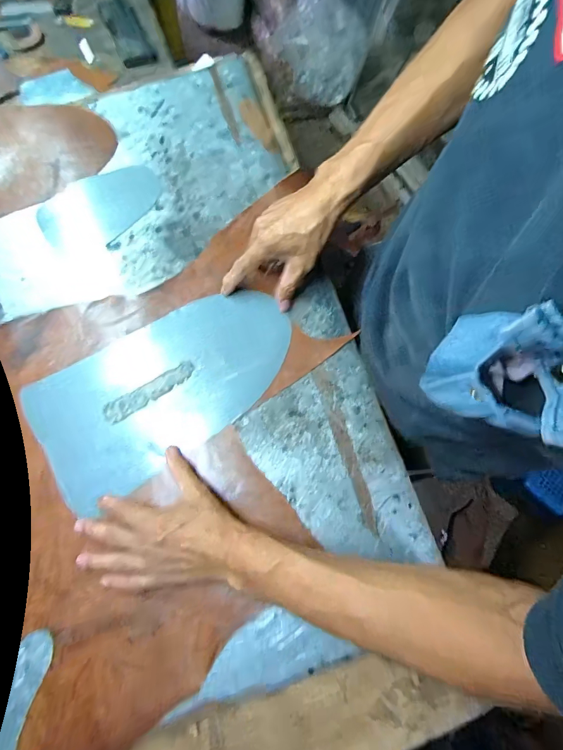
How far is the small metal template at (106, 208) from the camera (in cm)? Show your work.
Edges: (48, 242), (152, 171)
Real size ≈ 16.6 cm
Size in pixels = √((152 - 48)² + (242 - 171)²) = 126 px
Focal length ≈ 370 px
Distance = focal length × real size / size in pixels = 370 × 16.6 / 126 = 48.7 cm
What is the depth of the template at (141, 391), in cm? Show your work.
Edges: (46, 459), (292, 332)
Real size ≈ 31.6 cm
Size in pixels = √((292 - 46)² + (459 - 332)²) = 277 px
Distance = focal length × real size / size in pixels = 370 × 31.6 / 277 = 42.2 cm
